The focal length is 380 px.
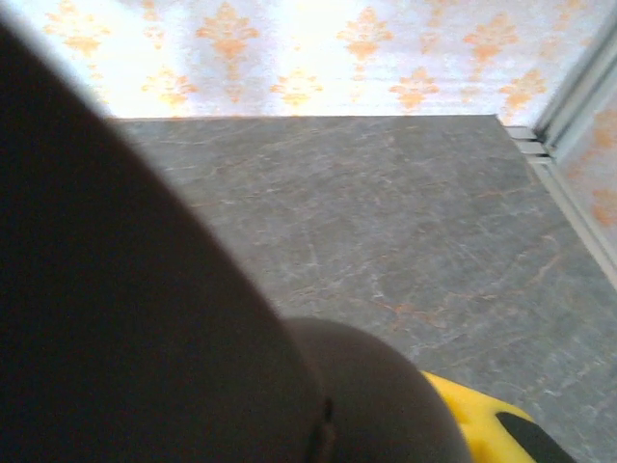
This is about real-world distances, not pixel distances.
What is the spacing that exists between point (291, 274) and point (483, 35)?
0.334 metres

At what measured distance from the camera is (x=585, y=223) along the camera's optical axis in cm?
41.0

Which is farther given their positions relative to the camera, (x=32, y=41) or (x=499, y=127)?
(x=499, y=127)

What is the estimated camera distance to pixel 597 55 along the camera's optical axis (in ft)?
1.393

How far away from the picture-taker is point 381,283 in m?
0.327

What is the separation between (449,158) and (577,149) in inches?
7.62

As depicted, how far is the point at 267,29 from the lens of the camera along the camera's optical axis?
0.380 meters

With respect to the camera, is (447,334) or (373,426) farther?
(447,334)

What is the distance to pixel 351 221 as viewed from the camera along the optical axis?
14.43 inches

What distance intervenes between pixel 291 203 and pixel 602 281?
0.981 ft

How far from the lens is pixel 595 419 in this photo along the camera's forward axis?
0.271m

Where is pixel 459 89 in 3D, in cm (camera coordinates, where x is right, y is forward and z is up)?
(18.0, 45.9, 17.0)

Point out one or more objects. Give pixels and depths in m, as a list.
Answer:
- dark rounded handle [376, 395]: 0.042 m

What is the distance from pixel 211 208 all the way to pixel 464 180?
0.271 meters

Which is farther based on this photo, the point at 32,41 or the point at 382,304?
the point at 32,41

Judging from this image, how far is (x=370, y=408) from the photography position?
4.0 cm

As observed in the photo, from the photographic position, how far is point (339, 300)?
12.34 inches

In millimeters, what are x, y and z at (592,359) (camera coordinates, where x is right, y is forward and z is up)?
(224, 298, -105)
